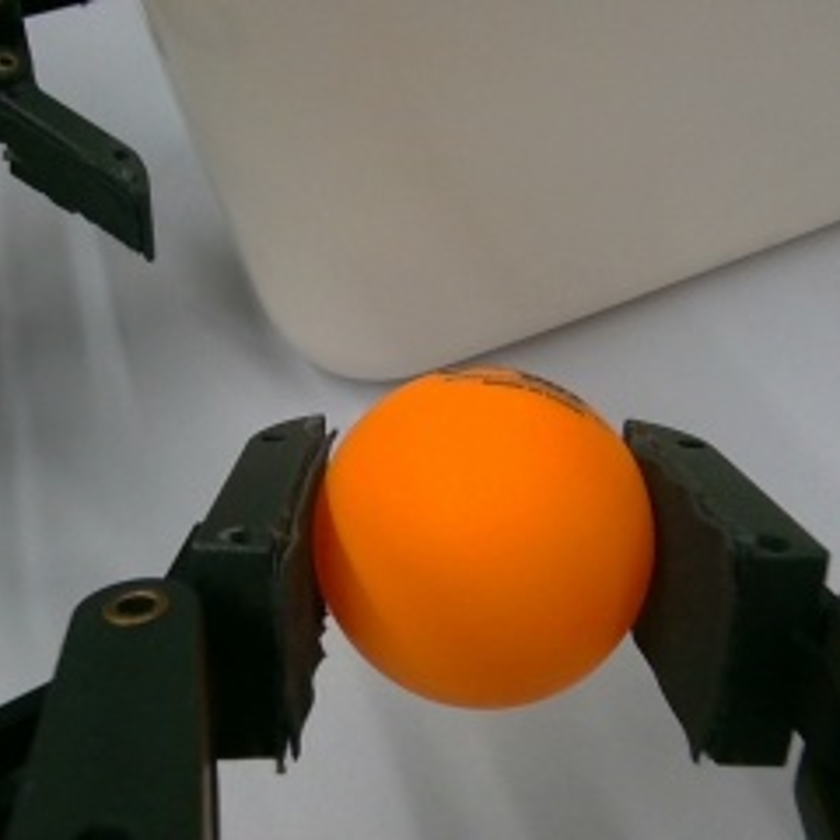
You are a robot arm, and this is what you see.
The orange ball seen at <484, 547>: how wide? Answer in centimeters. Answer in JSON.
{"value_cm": 3.2}
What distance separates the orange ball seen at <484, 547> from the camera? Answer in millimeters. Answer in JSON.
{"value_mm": 65}
